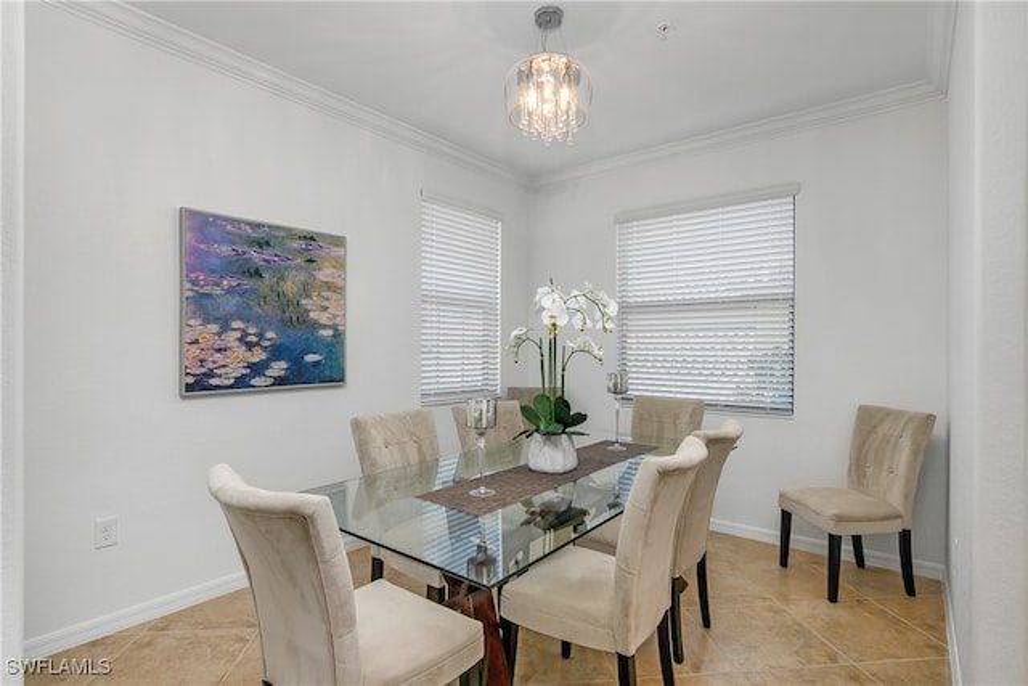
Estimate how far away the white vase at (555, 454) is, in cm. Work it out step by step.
Endpoints: (526, 454), (577, 454)
Real size: about 22.6 cm
Size in the image = 577 - 526 = 51 px
Focal length: about 510 px
Distance = focal length * real size / size in the image = 510 * 22.6 / 51 = 226.0 cm
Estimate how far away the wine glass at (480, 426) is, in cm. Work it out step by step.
Endpoints: (481, 397), (481, 497)
Real size: about 38.6 cm
Size in the image = 497 - 397 = 100 px
Distance = focal length * real size / size in the image = 510 * 38.6 / 100 = 196.9 cm
